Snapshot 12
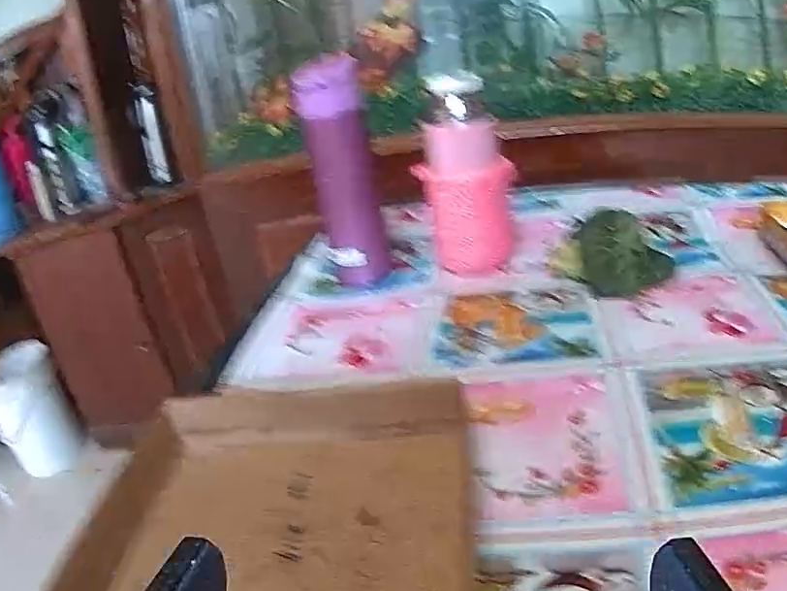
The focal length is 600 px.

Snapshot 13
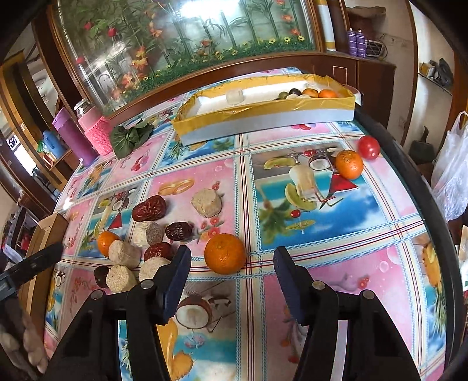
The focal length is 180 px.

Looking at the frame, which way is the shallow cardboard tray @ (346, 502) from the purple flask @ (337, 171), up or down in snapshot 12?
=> down
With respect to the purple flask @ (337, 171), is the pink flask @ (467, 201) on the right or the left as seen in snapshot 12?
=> right
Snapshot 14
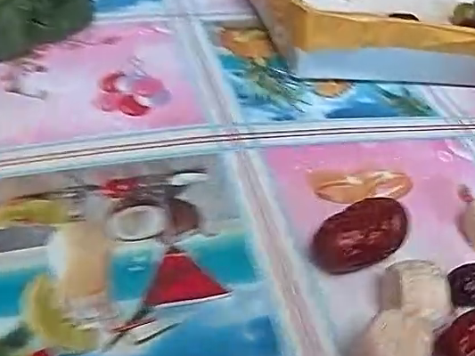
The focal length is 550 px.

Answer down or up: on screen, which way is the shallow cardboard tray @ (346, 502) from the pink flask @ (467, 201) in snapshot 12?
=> down
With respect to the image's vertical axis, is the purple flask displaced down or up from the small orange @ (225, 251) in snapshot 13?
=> up
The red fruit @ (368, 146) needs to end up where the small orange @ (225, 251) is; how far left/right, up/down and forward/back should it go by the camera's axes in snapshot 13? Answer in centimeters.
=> left 16.1 cm / down 10.1 cm / back 2.4 cm
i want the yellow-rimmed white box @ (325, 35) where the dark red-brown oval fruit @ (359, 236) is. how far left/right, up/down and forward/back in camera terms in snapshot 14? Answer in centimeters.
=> right 0.1 cm / down 11.6 cm / back 8.3 cm
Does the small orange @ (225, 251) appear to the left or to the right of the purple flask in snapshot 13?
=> right
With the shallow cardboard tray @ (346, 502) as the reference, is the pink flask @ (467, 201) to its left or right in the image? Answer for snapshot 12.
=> right
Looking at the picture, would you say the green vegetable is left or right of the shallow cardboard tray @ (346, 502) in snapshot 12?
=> right
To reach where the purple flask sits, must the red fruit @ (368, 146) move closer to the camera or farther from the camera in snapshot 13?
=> farther
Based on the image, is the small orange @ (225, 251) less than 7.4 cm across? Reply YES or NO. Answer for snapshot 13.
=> YES
